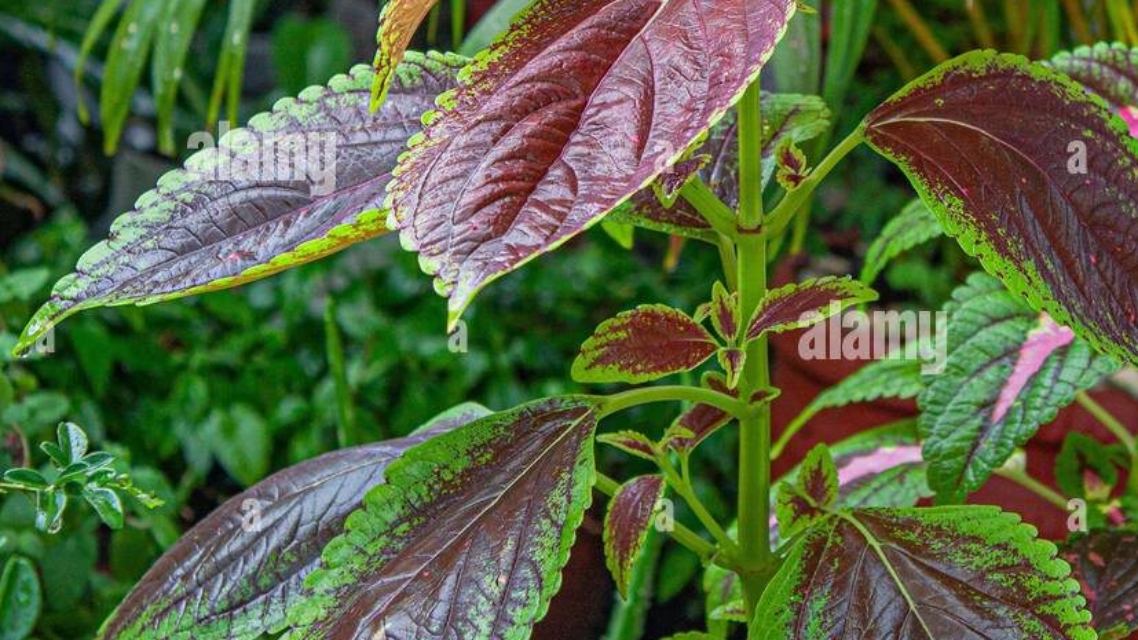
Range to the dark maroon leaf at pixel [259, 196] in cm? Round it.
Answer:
64 centimetres
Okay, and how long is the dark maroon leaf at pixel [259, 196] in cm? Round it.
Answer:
14 centimetres
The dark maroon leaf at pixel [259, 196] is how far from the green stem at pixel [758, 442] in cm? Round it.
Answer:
15 centimetres
